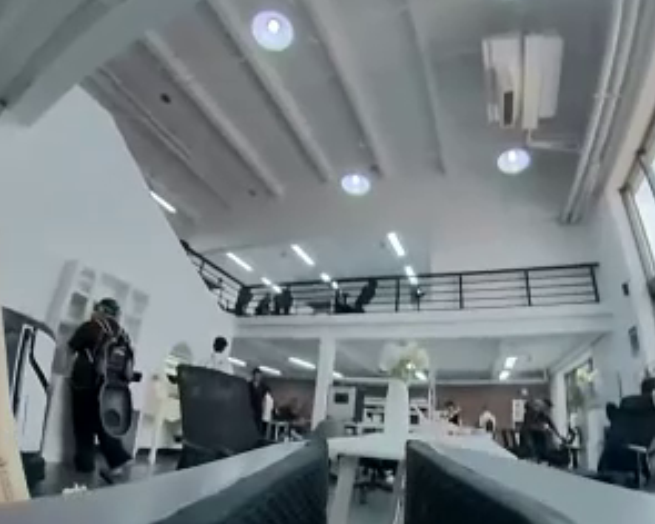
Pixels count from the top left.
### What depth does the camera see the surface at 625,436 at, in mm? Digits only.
1721

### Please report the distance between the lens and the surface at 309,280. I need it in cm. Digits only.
751.3

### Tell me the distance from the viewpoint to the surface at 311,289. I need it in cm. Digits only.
717.7

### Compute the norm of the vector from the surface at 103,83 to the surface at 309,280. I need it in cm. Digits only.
555.1

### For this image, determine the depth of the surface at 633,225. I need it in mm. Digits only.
3840

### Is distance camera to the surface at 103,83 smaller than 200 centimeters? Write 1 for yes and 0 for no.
0

